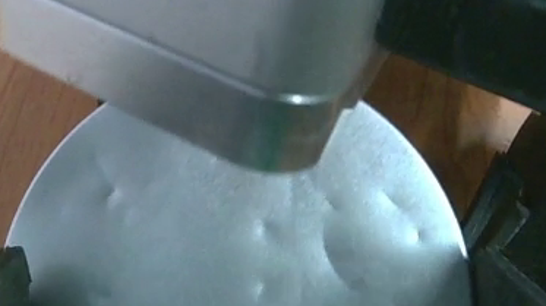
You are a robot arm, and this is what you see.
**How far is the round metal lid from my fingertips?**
~0.3 inches

